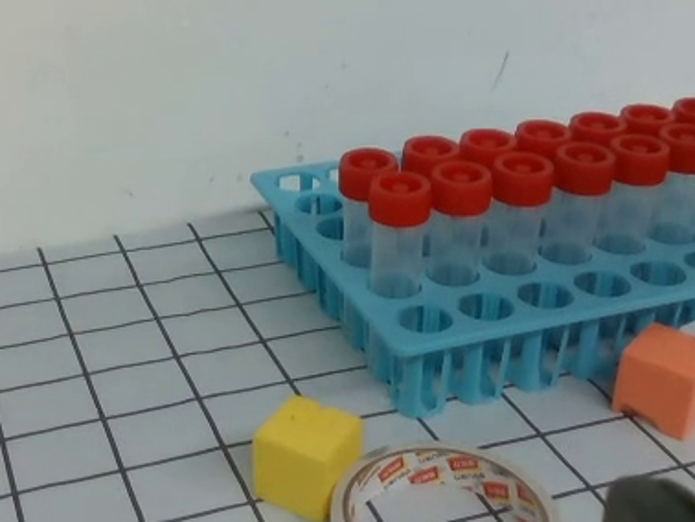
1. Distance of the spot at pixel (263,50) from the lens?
Approximately 67.2 cm
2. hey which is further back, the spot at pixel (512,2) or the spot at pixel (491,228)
The spot at pixel (512,2)
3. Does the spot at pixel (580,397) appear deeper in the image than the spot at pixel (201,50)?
No
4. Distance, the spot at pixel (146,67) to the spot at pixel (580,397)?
Approximately 30.5 cm
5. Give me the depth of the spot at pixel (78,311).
Approximately 61.2 cm
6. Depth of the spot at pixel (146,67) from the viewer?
Approximately 64.6 cm
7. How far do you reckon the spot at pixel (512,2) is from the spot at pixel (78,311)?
Approximately 34.0 cm
